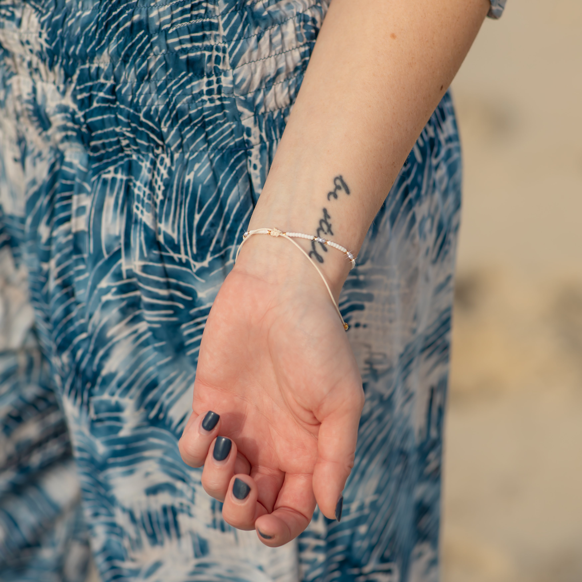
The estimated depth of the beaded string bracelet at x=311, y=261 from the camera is 426 mm.
